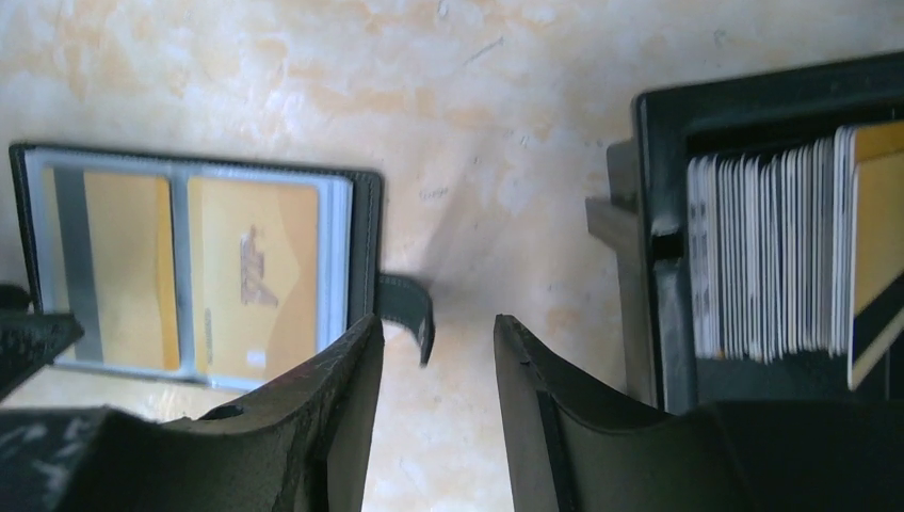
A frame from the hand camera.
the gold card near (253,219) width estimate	0.054 metres
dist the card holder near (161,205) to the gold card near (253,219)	0.045 metres
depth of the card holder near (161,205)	0.195 metres
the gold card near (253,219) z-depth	0.187 metres
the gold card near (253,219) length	0.085 metres
